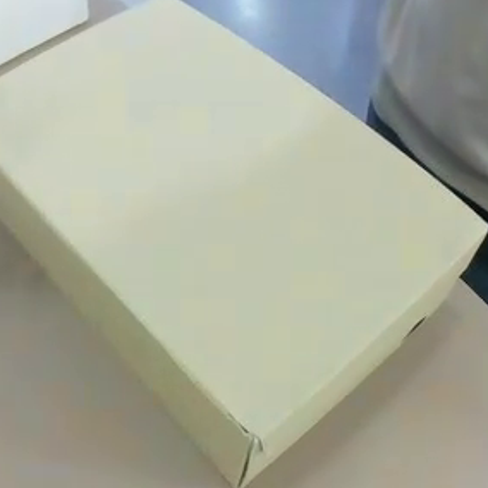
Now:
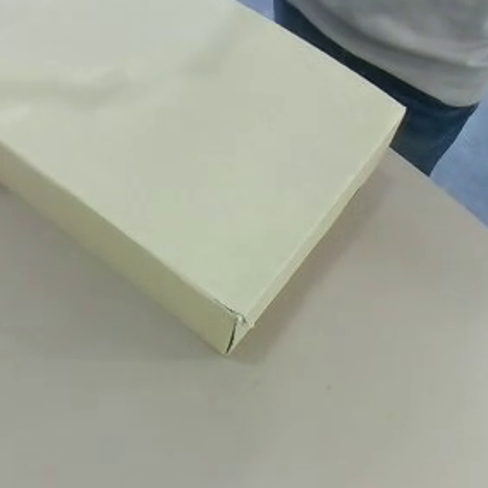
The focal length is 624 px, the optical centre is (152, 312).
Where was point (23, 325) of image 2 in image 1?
[16, 411]
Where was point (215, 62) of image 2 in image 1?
[282, 149]
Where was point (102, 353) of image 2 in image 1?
[97, 461]
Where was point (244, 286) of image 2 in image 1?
[267, 403]
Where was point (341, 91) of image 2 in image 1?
[419, 200]
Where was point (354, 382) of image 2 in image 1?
out of view
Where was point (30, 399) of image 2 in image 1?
out of view
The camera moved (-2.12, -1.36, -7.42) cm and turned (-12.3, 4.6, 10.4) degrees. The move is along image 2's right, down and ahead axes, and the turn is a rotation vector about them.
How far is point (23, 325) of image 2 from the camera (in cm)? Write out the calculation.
Same point in image 1: (16, 411)
Lens distortion: small
With the camera's turn undone = (16, 411) rotated by (12.3, -4.6, -10.4) degrees = (-27, 305)
Disparity in x = -27 - 23 = -50 px
Pixels from centre = -27 - 152 = -179 px
Depth = (focal length · move right - pixels from centre · move ahead) / disparity = (624 · (-2.12) - (-179) · (-7.42)) / (-50) = (-1322.88 - 1328.18) / (-50) = -2651.06 / (-50) = 53.0 cm
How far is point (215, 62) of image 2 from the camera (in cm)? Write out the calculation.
Same point in image 1: (282, 149)
Lens distortion: too large to triangulate
Estimated depth ≈ 44.9 cm
